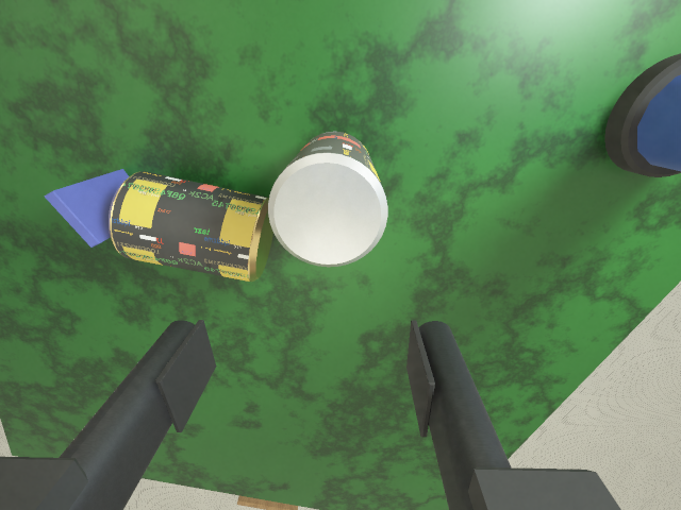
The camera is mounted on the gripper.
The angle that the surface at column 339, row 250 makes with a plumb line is 90°.
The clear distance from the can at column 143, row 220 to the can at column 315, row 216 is 2.3 centimetres.
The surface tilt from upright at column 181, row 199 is 33°.
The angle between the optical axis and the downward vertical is 27°.
